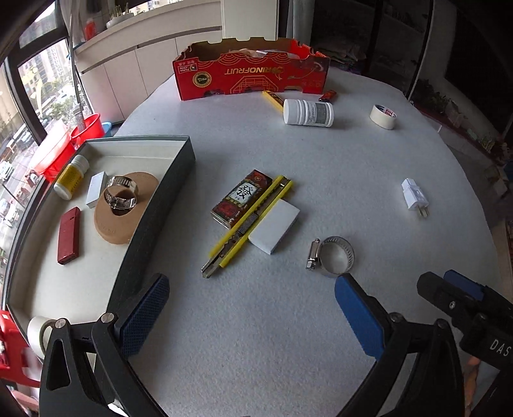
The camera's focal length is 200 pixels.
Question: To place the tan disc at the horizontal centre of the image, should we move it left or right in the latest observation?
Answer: right

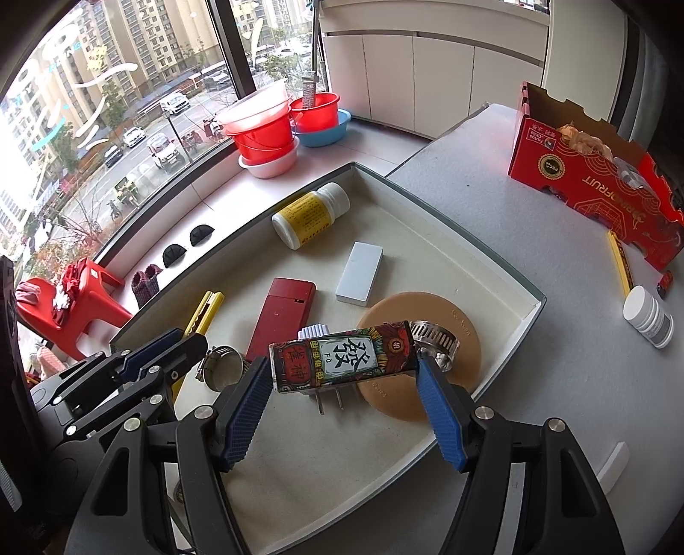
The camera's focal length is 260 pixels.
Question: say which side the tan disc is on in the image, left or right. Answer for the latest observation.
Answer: right

